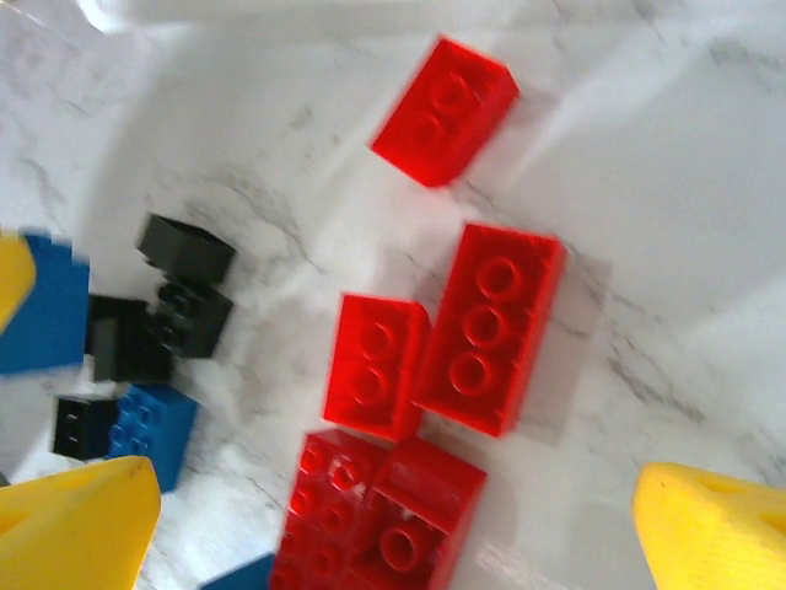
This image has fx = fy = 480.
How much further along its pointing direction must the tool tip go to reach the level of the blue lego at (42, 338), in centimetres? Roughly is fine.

It's 6 centimetres.

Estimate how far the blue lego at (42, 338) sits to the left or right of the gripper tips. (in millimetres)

I'd say 110 millimetres left.

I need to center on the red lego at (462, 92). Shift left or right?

Right, no doubt.

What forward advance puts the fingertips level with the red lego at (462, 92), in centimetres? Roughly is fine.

That'd be 11 centimetres.

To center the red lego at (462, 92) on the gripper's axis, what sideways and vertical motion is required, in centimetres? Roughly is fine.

You'd move 2 centimetres right and 7 centimetres up.

